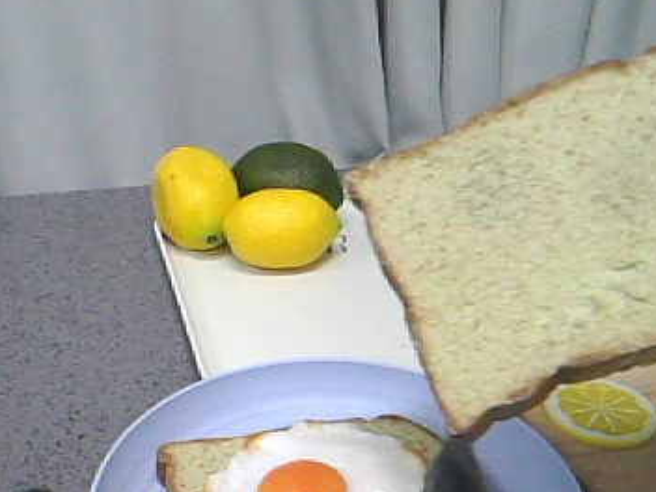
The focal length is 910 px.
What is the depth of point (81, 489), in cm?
46.5
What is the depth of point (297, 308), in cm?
62.6
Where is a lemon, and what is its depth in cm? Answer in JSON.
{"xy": [194, 189], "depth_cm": 65.0}
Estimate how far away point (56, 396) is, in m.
0.53
